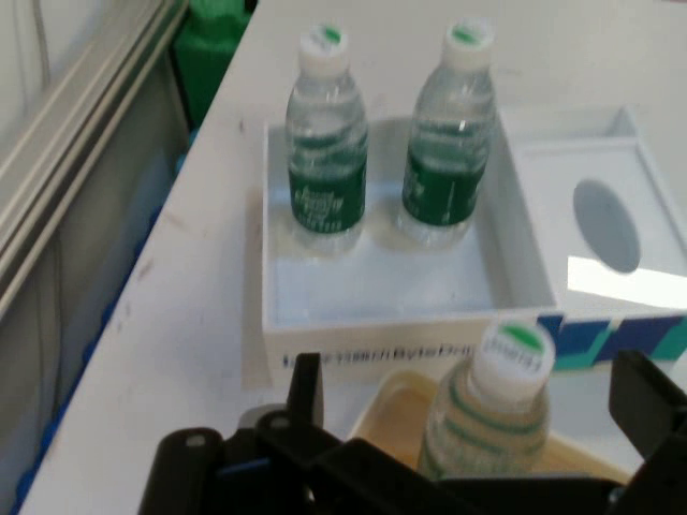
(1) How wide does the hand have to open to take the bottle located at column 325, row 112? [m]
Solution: 0.056
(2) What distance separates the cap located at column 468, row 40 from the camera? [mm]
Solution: 407
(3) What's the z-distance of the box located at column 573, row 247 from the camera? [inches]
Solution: 17.9
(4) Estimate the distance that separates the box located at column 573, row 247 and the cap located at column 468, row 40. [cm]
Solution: 16.0
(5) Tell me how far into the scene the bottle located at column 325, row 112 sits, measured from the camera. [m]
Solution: 0.430
